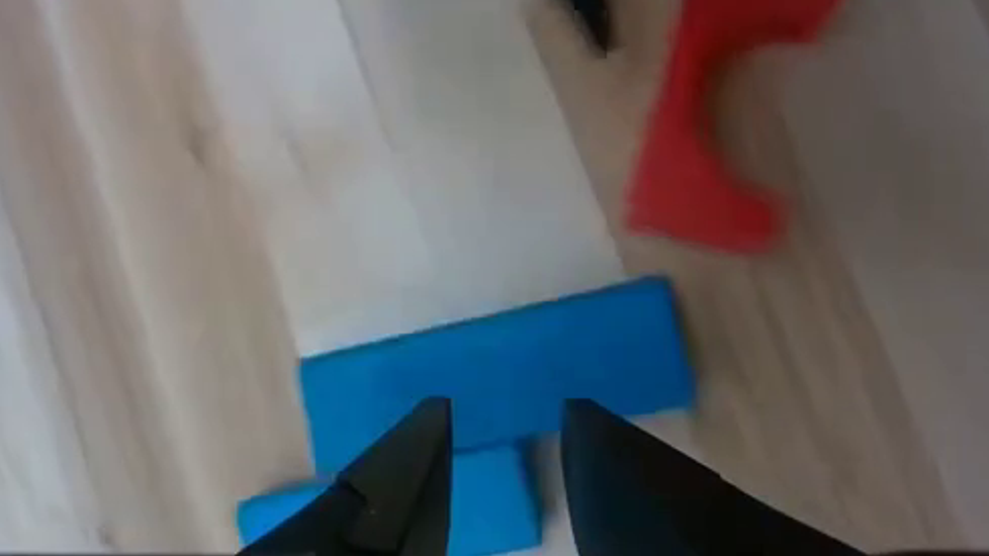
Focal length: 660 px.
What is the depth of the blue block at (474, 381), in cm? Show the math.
Physical size ≈ 8.9 cm
Endpoints: (307, 414), (682, 340)
Apparent size = √((682 - 307)² + (414 - 340)²) = 382 px
Distance from the camera = focal length × physical size / apparent size = 660 × 8.9 / 382 = 15.4 cm
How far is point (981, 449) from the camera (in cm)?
14.0
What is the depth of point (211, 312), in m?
0.184
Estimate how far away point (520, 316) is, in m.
0.150
